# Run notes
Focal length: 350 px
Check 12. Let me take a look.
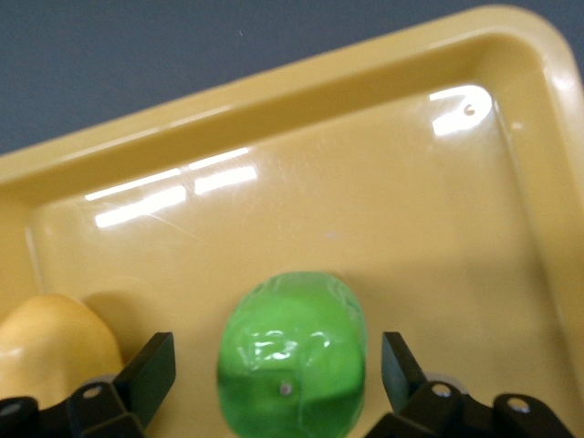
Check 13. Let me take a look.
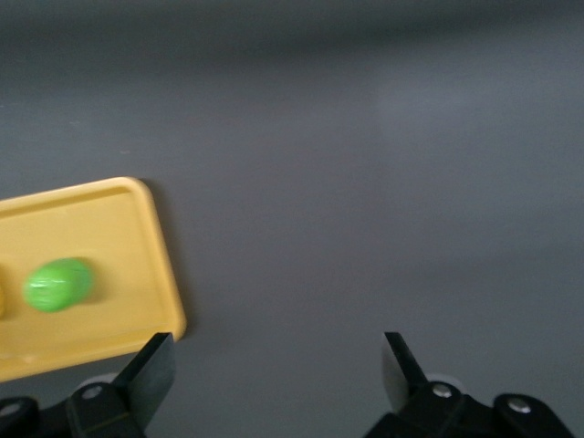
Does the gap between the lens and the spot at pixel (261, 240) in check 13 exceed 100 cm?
No.

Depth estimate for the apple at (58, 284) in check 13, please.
48.4 cm.

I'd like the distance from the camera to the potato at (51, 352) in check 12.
15.5 cm.

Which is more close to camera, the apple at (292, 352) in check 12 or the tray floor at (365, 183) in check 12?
The apple.

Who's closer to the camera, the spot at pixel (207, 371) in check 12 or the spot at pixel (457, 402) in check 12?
The spot at pixel (457, 402) in check 12.

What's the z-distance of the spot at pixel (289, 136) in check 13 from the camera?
53.7 cm.

